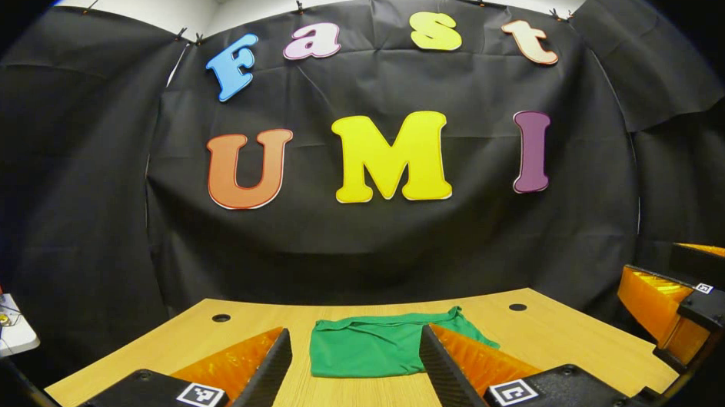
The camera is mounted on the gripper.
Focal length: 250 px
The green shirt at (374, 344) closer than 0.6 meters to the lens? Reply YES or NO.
YES.

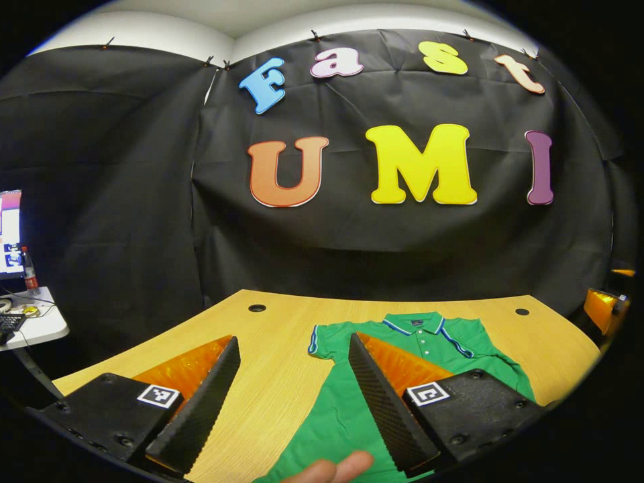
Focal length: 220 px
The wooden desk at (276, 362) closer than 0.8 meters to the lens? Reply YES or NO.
YES.

